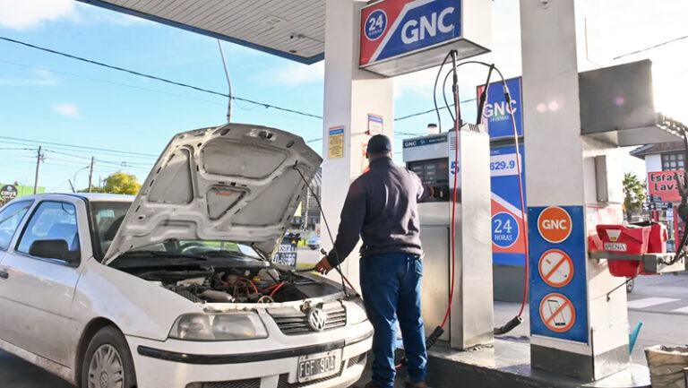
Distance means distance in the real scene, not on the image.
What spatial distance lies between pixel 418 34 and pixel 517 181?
454 centimetres

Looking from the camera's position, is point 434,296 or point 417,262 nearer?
point 417,262

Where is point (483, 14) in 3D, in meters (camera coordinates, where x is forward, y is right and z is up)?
(4.52, 1.31, 1.69)

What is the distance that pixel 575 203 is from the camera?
3.37 meters

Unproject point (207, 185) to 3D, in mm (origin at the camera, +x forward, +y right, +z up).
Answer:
(3691, -1051, 69)

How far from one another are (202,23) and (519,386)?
22.9 feet

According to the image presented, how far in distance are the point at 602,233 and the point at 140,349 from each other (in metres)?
3.02

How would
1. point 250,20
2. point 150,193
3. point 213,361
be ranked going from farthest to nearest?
point 250,20 → point 150,193 → point 213,361

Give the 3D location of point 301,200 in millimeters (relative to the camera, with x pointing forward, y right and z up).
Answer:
(4430, -393, -58)

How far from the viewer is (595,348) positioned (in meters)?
3.25

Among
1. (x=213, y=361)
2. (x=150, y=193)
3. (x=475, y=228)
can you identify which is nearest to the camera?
(x=213, y=361)

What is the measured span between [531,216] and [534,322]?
0.78m

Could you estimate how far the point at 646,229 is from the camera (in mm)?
3209

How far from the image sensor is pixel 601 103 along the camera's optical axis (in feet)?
10.9

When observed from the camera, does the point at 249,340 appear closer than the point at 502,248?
Yes

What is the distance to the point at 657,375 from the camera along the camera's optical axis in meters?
3.01

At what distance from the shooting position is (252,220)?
4.23m

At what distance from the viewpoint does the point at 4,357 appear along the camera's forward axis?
4473 millimetres

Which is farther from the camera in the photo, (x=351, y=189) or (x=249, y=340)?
(x=351, y=189)

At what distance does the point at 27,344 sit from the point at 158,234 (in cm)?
121

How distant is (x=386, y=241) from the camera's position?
3.45 meters

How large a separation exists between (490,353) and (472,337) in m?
0.23

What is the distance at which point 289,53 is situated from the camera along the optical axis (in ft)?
28.9
